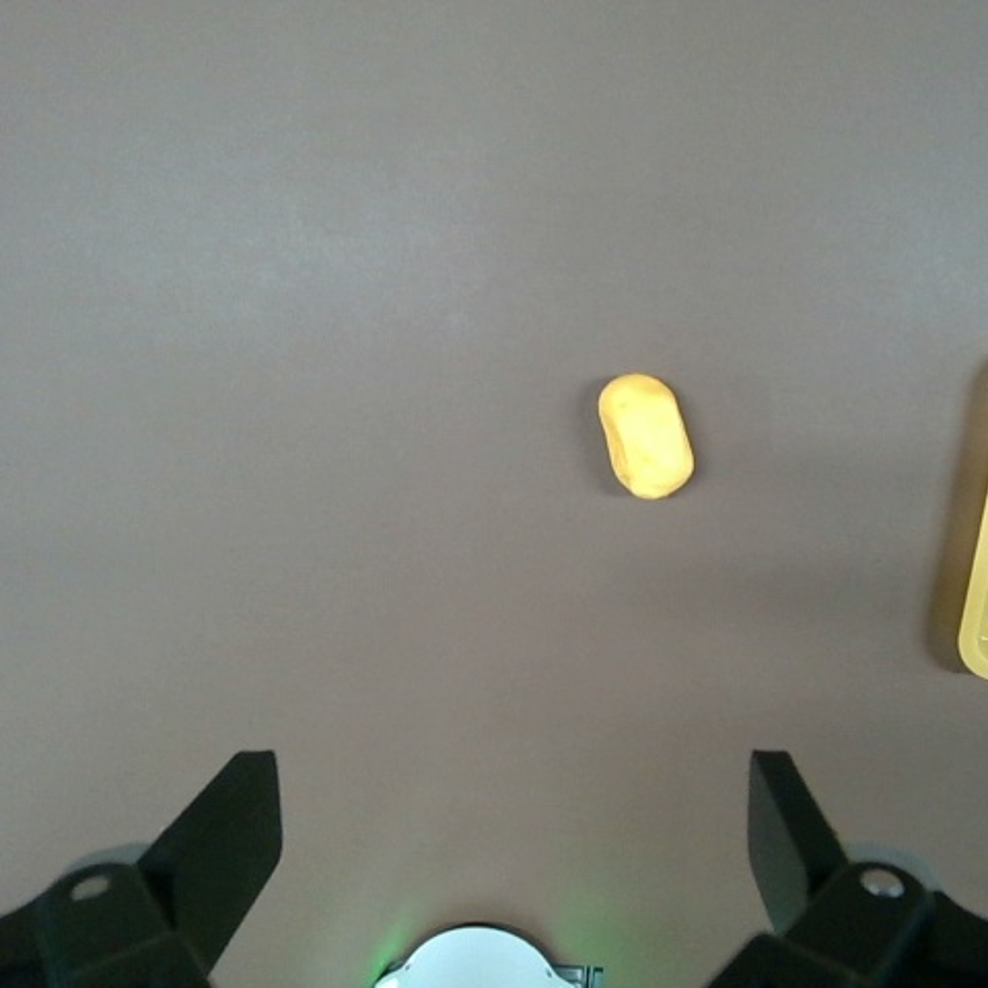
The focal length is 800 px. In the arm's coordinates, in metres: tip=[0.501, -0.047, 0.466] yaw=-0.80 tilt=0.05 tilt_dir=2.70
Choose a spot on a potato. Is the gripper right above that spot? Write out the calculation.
Potato: pixel (645, 437)
Where the gripper would land: (583, 519)
Offset right in the picture: about 0.046 m
Offset up in the picture: about 0.064 m
Picture right, in the arm's axes = (cos(yaw), sin(yaw)) = (cos(-0.80), sin(-0.80)) = (0.697, -0.717)
Picture up, in the arm's axes = (-sin(yaw), cos(yaw)) = (0.717, 0.697)
Move = offset right * picture right + offset up * picture up = 0.046 * (0.697, -0.717) + 0.064 * (0.717, 0.697) = (0.078, 0.012) m
Goal = tip + move = (0.501, -0.047) + (0.078, 0.012) = (0.579, -0.035) m
Distance to move = sqrt(0.078^2 + 0.012^2) = 0.079 m
Lined up (within 0.02 m)? 0.079 >= 0.02, so no
